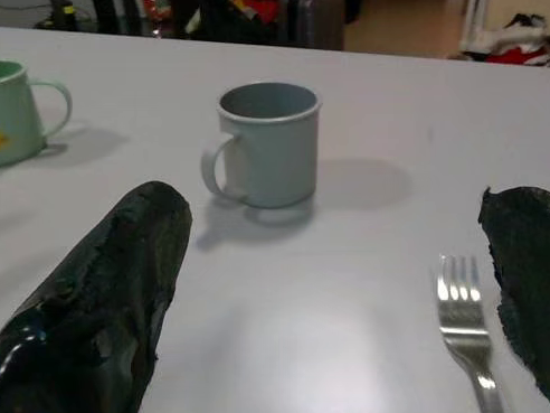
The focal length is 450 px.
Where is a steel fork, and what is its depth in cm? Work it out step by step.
Position in the image: (467, 336)
Opposite edges: (451, 354), (491, 346)
Size in the image = sqrt((491 - 451)^2 + (354 - 346)^2) = 41 px
True size ≈ 2.3 cm
Distance = focal length * true size / size in the image = 450 * 2.3 / 41 = 25.2 cm
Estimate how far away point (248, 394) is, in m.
0.226
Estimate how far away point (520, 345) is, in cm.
8.6
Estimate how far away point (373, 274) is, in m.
0.295
